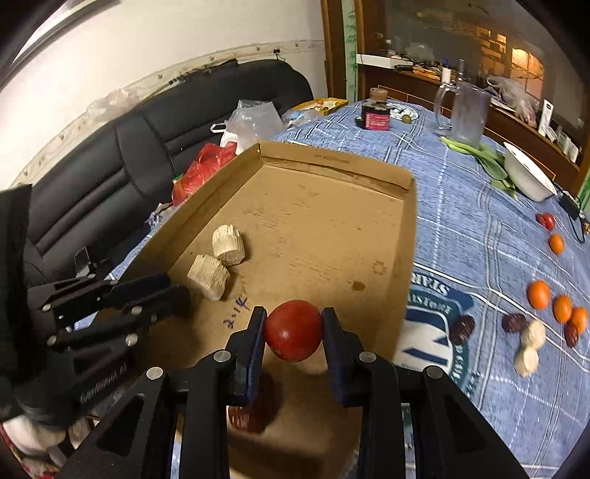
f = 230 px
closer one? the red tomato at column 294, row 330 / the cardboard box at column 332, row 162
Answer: The red tomato
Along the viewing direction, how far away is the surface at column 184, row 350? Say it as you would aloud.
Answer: One hundred fifty-two millimetres
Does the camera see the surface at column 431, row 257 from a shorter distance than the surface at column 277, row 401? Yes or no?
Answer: No
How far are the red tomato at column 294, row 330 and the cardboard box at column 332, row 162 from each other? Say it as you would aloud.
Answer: Two hundred nineteen millimetres
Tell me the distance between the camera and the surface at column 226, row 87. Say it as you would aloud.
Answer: Eight hundred thirty-two millimetres
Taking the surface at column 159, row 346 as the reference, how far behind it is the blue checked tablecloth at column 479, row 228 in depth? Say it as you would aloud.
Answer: Forty-six millimetres
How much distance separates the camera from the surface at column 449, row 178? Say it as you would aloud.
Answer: Two hundred fifty-nine millimetres
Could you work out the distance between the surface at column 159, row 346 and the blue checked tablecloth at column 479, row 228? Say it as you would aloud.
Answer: Three hundred fifty-three millimetres
